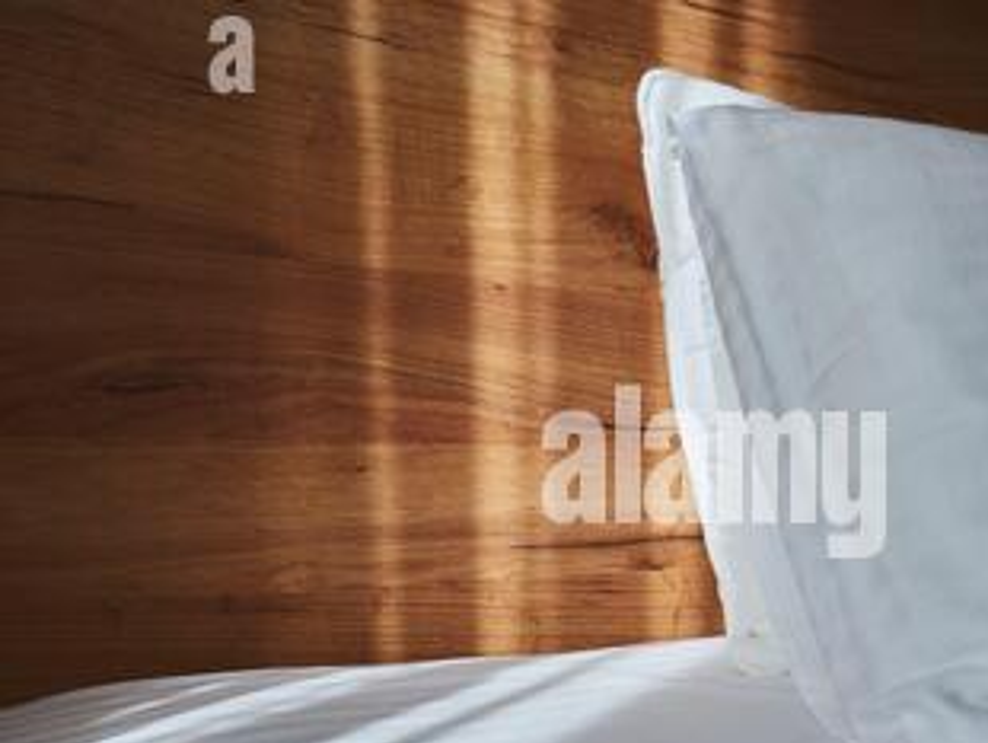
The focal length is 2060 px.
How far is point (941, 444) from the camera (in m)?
1.262
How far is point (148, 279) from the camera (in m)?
1.540
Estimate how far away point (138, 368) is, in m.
1.539
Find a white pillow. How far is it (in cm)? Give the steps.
Position in the image: (702, 352)
Opposite edges: (658, 71), (747, 671)
Size in pixels = √((747 − 658)² + (671 − 71)²) = 607 px
Physical size ≈ 46.0 cm
Depth = focal length × physical size / size in pixels = 2060 × 46.0 / 607 = 156.1 cm
